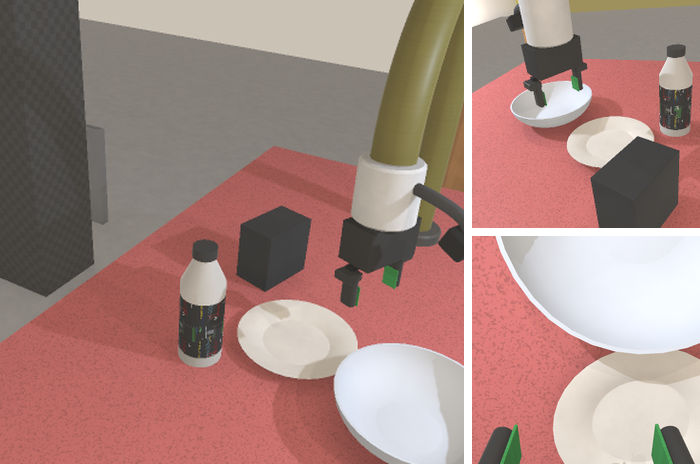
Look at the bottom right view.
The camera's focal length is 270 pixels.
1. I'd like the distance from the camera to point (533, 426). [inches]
Approx. 10.0 inches.
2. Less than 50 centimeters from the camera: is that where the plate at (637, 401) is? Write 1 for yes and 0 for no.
1
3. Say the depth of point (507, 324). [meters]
Approx. 0.220 meters.
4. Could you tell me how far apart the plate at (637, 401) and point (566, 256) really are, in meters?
Approx. 0.137 meters.
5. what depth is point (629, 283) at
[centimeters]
Approx. 20.3 centimeters.
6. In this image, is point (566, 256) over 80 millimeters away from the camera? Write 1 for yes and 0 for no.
1
